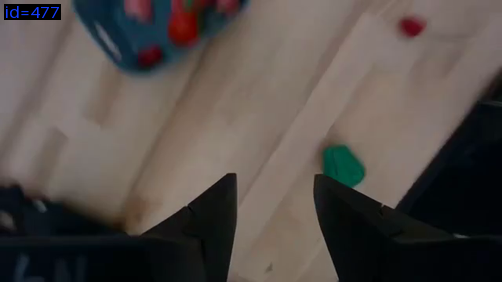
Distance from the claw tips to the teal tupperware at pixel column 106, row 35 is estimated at 24.8 cm.
